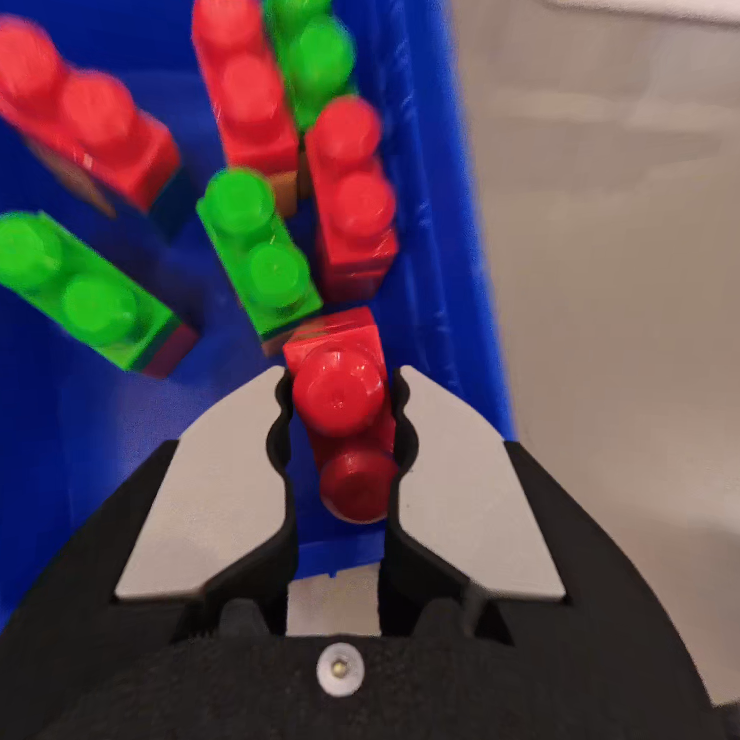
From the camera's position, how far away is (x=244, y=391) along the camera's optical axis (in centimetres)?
10.9

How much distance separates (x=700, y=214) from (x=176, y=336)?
36.1cm

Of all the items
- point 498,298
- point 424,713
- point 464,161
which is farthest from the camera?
point 498,298

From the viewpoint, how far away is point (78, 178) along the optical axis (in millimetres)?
186

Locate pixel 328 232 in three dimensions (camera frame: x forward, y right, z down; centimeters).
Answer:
(17.8, -1.9, -6.1)

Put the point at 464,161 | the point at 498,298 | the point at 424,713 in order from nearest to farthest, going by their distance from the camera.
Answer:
the point at 424,713 < the point at 464,161 < the point at 498,298

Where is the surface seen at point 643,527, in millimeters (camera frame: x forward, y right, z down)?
(260, 179, 106)

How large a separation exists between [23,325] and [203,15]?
0.16 m

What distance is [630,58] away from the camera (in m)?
0.31

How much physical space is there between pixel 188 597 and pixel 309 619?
0.611ft

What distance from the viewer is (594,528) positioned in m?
0.07

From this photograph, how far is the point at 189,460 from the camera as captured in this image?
83 mm

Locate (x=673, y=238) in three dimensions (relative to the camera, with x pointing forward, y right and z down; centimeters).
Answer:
(29.5, 21.2, -9.1)

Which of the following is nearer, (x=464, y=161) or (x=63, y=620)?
(x=63, y=620)

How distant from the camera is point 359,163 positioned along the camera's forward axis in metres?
0.17

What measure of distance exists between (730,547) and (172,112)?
452 mm

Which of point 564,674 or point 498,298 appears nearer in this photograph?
point 564,674

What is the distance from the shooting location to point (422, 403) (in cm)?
10.7

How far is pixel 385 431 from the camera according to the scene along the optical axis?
0.434ft

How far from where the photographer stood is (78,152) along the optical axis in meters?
0.16

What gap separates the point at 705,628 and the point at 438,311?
0.29 meters

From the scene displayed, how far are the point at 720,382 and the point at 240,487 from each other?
1.127 feet

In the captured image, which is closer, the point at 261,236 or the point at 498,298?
the point at 261,236
